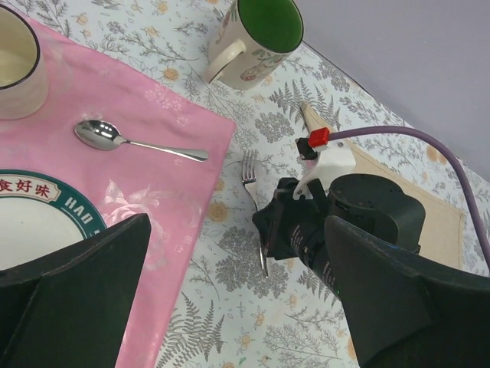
remaining TCP advance to the silver fork at (249, 179) (inches):
9
the silver fork at (249, 179) L/R of the fingertips:
right
